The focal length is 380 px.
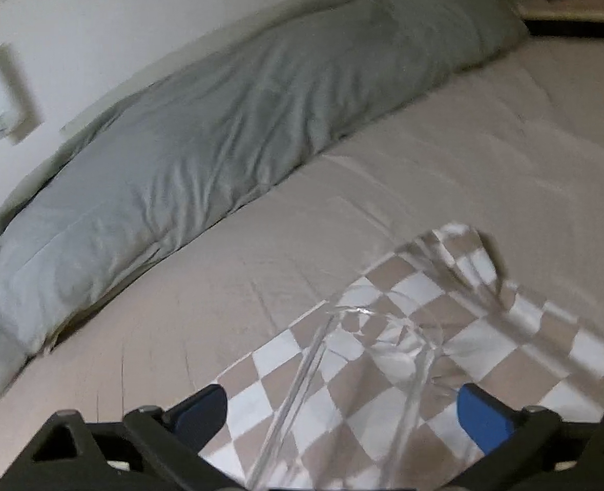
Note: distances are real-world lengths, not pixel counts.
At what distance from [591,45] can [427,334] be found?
1.07m

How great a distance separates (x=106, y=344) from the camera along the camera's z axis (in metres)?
0.65

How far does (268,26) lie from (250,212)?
2.167ft

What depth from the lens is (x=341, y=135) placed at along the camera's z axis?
2.847ft

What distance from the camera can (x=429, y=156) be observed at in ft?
2.06

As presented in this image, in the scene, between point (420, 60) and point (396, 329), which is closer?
point (396, 329)

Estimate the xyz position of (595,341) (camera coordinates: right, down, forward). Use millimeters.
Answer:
(235, 71, 234)

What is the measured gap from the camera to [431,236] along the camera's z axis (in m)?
0.41

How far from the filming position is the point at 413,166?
62.3cm

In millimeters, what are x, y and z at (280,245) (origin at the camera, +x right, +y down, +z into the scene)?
(-34, 0, 620)

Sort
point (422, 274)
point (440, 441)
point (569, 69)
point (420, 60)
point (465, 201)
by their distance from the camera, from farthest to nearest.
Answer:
point (420, 60)
point (569, 69)
point (465, 201)
point (422, 274)
point (440, 441)

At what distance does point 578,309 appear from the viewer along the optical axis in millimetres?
278

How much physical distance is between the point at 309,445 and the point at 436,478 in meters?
0.09

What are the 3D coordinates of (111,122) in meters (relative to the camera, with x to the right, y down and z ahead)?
(-0.556, -0.368, 0.972)

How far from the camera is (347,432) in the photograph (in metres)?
0.22

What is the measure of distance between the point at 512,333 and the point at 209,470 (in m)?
0.23

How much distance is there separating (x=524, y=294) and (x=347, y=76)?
733mm

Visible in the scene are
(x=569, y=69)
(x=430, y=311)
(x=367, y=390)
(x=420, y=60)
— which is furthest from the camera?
(x=420, y=60)

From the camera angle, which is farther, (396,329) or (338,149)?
(338,149)

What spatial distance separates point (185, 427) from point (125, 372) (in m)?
0.54

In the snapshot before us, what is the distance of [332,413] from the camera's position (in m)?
0.23

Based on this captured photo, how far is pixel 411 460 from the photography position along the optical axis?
184mm

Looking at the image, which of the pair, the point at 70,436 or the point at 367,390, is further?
the point at 367,390
